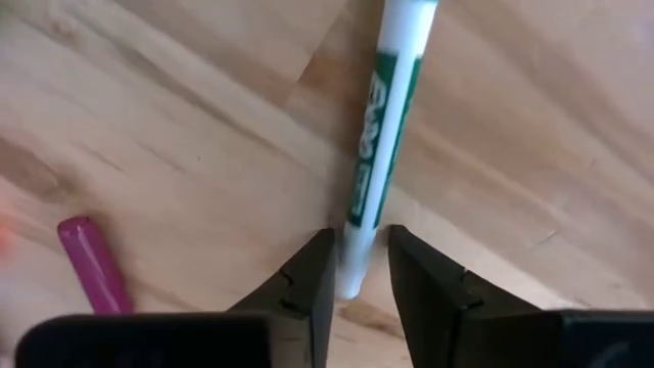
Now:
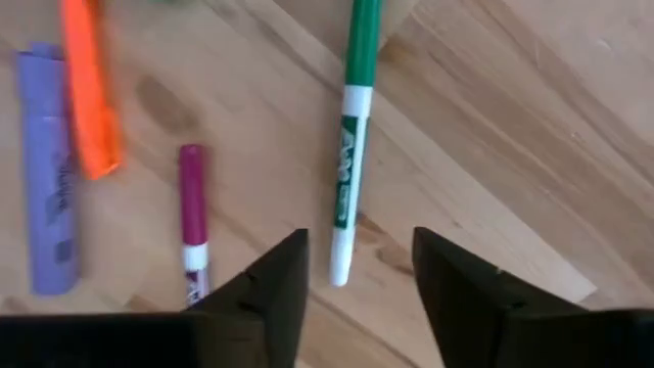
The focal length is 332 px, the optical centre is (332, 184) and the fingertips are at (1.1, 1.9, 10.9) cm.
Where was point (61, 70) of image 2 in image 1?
out of view
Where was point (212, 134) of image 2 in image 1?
[101, 197]
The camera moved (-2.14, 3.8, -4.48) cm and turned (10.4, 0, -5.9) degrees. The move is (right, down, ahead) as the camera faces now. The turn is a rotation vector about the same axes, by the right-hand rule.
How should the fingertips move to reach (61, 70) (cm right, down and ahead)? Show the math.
Same point in image 1: out of view, so can't triangulate
Depth: about 13.6 cm
Right of the camera: about -11.3 cm
Down from the camera: about -4.7 cm
Offset = (right, down, depth) - fingertips = (-11.3, -4.7, 13.6) - (1.1, 1.9, 10.9) = (-12.4, -6.6, 2.7) cm
Would closing now pinch that exact spot? no
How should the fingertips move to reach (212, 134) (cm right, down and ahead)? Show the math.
Same point in image 1: (101, 197)
Lens distortion: small
Without the rotation = (101, 197) rotated by (-10.4, 0, 5.9) degrees = (94, 234)
Parallax in x = 94 - 212 = -118 px
Pixels from centre = 94 - 332 = -238 px
Depth = (focal length * move right - pixels from centre * move ahead) / parallax = (332 * (-2.14) - (-238) * (-4.48)) / (-118) = (-710.48 - 1066.24) / (-118) = -1776.72 / (-118) = 15.1 cm
Right of the camera = (x - centre x) * depth / focal length = (212 - 332) * 15.1 / 332 = -5.5 cm
Down from the camera = (y - centre y) * depth / focal length = (134 - 184) * 15.1 / 332 = -2.3 cm
Offset = (right, down, depth) - fingertips = (-5.5, -2.3, 15.1) - (1.1, 1.9, 10.9) = (-6.6, -4.2, 4.2) cm
Would closing now pinch that exact spot? no
